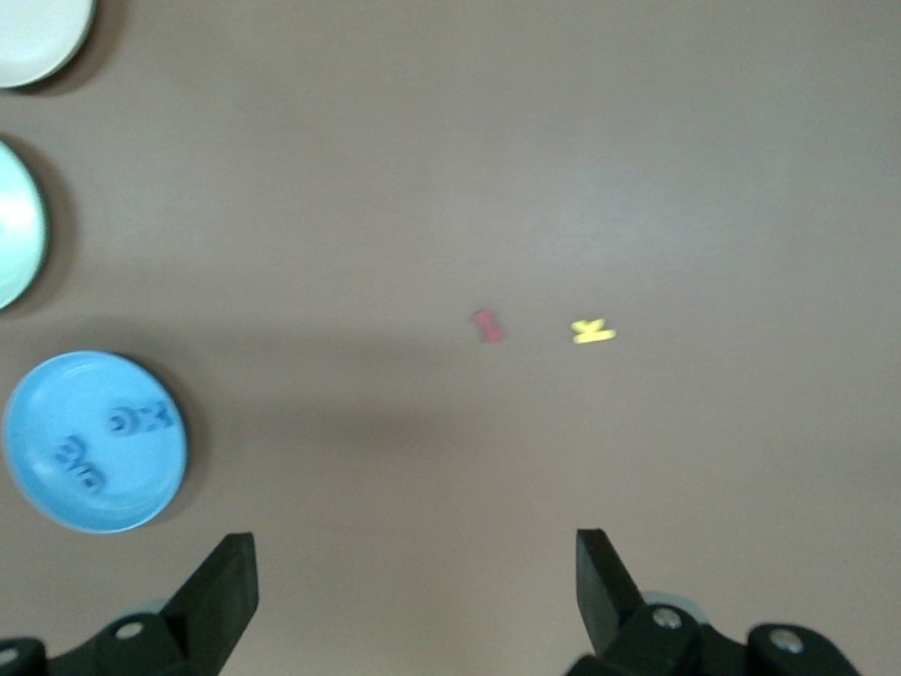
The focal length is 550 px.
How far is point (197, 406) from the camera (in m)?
0.579
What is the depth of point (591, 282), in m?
0.526
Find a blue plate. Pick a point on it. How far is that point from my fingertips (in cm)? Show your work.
Where the fingertips would meet: pixel (417, 538), depth ≈ 16.4 cm
Blue plate: pixel (95, 440), depth ≈ 58.7 cm
Forward = object depth - fingertip depth = 58.7 - 16.4 = 42.3 cm
Right of the fingertips ≈ -37.9 cm
Down from the fingertips ≈ 4.9 cm
Total distance = sqrt(forward^2 + right^2 + down^2) = sqrt(42.3^2 + (-37.9)^2 + 4.9^2) = 57.0 cm
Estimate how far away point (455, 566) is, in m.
0.576
